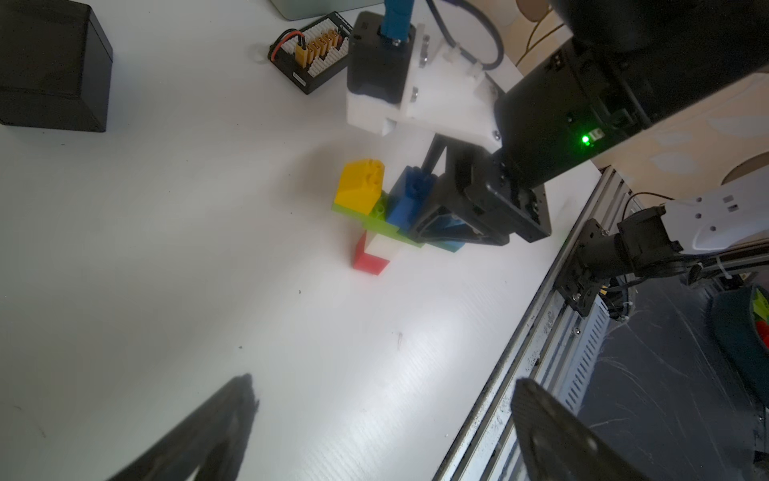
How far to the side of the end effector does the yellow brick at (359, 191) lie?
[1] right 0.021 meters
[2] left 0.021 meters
2
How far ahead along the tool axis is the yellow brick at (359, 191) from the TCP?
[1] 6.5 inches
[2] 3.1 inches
1
